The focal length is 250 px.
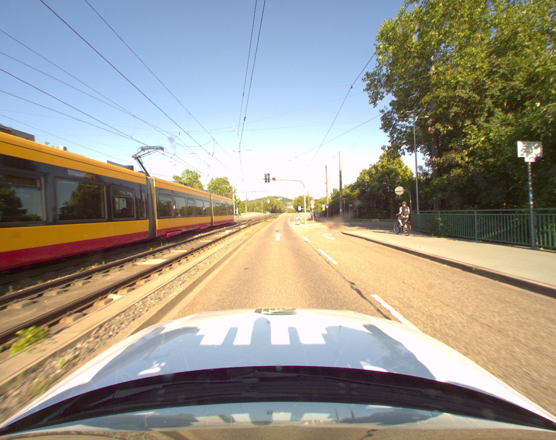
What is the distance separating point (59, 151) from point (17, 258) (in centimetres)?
303

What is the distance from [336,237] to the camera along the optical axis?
14.8 m

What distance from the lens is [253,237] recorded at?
16015 mm

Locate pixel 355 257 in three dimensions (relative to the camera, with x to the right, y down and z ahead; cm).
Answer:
(260, 122, 861)

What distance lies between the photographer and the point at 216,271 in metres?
6.82

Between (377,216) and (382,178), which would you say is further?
(377,216)

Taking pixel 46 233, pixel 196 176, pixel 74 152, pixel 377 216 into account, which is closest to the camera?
pixel 46 233

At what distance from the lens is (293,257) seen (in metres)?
8.65

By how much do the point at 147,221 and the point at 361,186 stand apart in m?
46.7

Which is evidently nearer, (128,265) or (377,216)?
(128,265)

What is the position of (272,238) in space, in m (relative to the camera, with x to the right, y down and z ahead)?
(-0.34, 1.07, 15.42)

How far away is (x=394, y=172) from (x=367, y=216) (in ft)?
31.0

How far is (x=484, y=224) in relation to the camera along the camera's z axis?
13.2 meters

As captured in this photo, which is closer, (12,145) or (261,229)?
(12,145)

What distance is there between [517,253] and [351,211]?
43.4 m

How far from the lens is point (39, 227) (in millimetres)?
6199

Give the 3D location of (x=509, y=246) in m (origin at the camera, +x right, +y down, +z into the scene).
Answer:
(8.00, 0.90, 9.01)

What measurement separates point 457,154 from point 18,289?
57.8ft

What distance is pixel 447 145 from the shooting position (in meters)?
16.3

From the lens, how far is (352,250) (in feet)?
33.1

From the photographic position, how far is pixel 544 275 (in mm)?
5306

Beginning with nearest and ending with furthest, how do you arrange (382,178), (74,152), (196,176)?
(74,152) < (382,178) < (196,176)

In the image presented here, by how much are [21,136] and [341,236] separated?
14.3 metres
